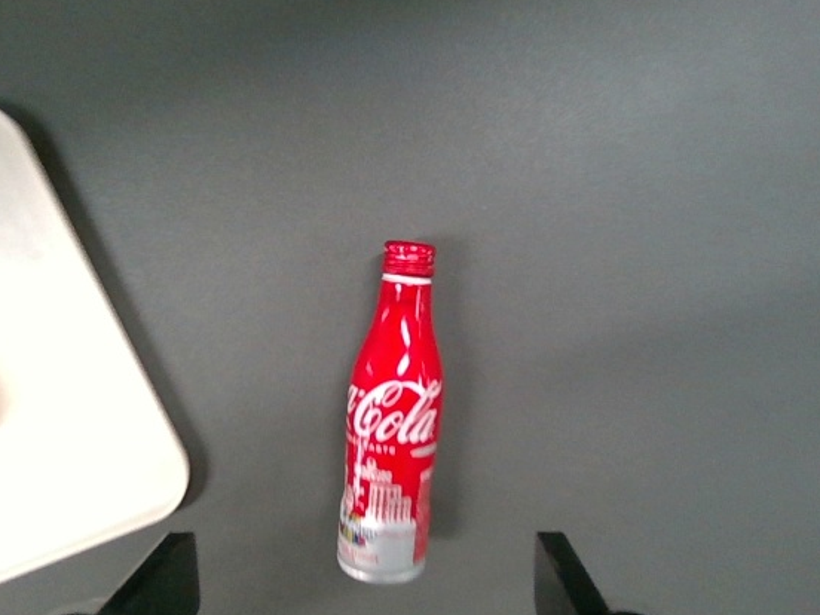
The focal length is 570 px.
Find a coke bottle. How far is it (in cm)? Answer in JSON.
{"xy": [392, 421], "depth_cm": 29.9}
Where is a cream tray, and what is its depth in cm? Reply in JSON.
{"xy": [17, 363], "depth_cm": 34.5}
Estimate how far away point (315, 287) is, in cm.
33.7
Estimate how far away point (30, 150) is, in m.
0.321
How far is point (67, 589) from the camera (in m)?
0.373
